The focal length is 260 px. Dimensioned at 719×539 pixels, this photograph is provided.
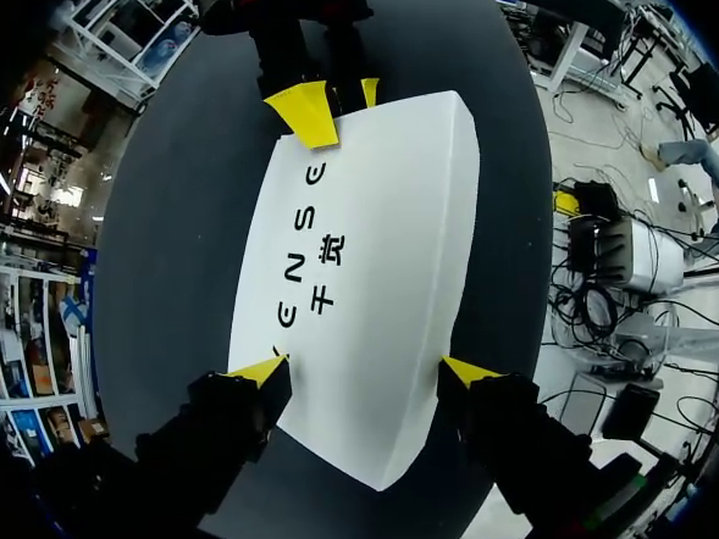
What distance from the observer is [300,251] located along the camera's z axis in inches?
5.16

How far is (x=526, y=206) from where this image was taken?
0.547ft

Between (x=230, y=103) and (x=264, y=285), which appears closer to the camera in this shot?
(x=264, y=285)

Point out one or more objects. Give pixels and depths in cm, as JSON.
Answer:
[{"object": "box", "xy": [361, 251], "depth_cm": 11.1}]

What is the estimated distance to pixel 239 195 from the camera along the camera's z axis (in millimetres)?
223

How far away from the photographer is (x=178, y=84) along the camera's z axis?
1.001 ft

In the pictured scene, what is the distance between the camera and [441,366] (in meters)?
0.10

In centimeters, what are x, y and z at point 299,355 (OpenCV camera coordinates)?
(-3.0, 4.2, 12.0)

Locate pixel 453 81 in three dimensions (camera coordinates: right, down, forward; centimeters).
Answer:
(9.0, -18.4, 18.9)

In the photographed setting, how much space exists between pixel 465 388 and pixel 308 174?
0.437ft

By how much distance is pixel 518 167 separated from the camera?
170mm

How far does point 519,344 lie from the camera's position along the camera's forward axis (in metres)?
0.16

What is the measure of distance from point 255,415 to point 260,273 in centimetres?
9.5

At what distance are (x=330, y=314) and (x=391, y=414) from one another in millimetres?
51

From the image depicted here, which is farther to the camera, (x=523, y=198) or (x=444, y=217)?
(x=523, y=198)

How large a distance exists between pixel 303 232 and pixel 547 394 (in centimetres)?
101.3

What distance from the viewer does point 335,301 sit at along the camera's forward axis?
114 mm

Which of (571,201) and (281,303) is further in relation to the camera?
(571,201)
